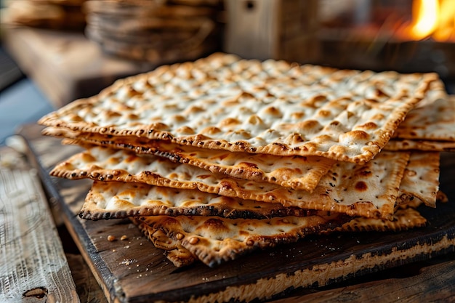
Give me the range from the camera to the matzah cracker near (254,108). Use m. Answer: 0.393 m.
